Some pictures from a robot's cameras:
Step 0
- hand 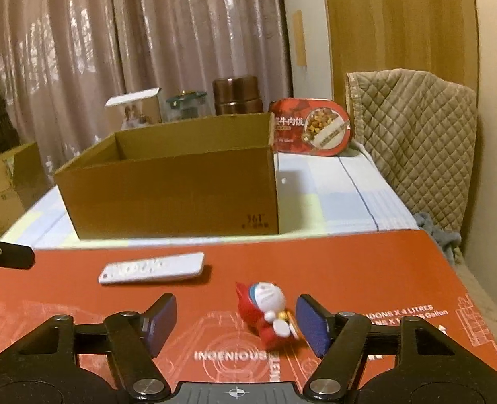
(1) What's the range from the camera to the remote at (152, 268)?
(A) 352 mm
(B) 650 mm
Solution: (A) 352 mm
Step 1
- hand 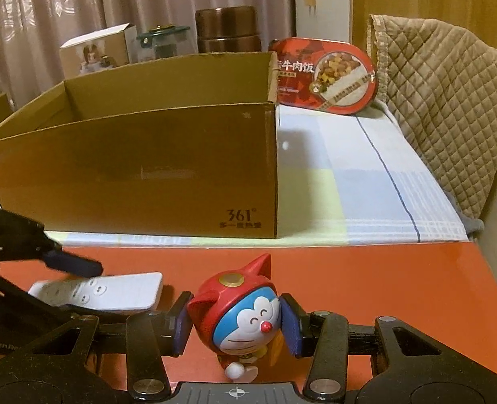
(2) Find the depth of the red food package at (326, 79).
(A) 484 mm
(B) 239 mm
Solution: (A) 484 mm
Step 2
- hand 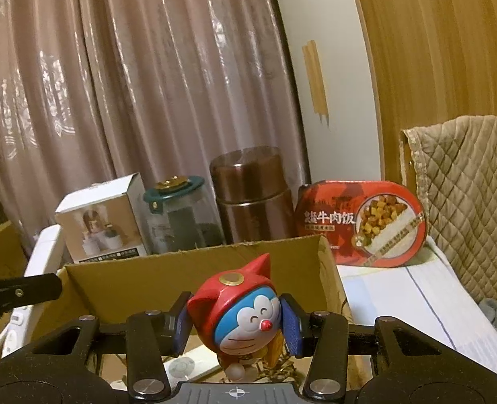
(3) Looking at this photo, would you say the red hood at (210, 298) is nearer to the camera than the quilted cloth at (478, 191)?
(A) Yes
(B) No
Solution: (A) Yes
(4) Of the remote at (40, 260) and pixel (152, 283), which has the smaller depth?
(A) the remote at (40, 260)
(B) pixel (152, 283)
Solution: (A) the remote at (40, 260)
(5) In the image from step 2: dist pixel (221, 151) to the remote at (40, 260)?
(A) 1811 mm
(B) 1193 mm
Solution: (B) 1193 mm
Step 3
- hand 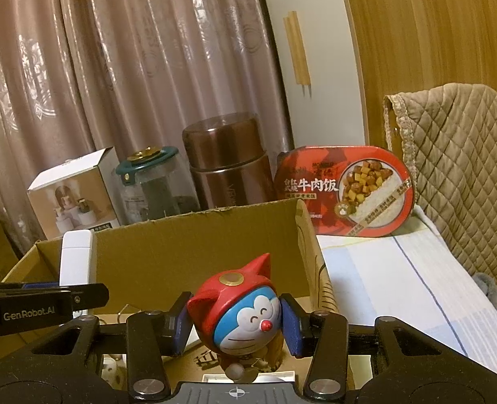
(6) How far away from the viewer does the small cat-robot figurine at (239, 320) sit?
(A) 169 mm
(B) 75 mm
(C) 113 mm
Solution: (C) 113 mm
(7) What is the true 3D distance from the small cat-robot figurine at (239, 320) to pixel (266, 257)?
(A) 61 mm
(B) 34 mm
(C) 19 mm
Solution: (B) 34 mm
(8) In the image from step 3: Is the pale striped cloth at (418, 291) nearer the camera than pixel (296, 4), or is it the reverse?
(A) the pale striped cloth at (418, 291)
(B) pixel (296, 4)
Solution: (A) the pale striped cloth at (418, 291)
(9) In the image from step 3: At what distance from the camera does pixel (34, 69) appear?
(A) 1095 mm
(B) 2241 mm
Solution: (A) 1095 mm
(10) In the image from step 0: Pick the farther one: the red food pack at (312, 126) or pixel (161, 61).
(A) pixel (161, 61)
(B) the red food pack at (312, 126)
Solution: (A) pixel (161, 61)
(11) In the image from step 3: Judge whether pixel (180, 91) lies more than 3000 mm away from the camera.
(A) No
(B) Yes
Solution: (A) No
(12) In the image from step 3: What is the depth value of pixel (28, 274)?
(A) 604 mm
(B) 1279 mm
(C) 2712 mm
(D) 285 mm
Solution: (D) 285 mm
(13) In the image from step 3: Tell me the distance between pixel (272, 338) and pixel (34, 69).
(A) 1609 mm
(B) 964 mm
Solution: (A) 1609 mm
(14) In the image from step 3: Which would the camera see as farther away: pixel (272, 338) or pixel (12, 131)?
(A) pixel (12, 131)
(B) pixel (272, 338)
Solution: (A) pixel (12, 131)
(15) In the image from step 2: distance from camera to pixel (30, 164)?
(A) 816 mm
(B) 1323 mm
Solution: (B) 1323 mm
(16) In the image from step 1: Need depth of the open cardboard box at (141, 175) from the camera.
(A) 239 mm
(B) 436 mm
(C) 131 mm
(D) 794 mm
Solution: (A) 239 mm
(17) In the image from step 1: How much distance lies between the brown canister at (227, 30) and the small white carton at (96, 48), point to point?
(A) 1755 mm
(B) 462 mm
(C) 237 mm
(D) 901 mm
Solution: (C) 237 mm
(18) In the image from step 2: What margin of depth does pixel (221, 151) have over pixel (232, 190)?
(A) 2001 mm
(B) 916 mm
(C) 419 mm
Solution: (B) 916 mm
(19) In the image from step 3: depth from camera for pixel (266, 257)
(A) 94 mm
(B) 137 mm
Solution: (B) 137 mm
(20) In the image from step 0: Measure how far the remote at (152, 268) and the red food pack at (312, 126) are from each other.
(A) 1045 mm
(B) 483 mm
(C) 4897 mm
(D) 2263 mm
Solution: (B) 483 mm
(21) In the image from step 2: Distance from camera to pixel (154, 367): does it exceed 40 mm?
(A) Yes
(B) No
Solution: (A) Yes
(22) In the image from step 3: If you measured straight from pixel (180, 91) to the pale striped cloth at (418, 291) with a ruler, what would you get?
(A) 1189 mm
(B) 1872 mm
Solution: (A) 1189 mm
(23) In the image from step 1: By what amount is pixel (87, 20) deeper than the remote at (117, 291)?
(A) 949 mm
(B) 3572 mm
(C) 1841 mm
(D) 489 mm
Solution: (A) 949 mm
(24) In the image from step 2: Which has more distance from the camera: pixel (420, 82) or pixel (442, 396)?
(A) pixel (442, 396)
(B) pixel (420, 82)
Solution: (B) pixel (420, 82)
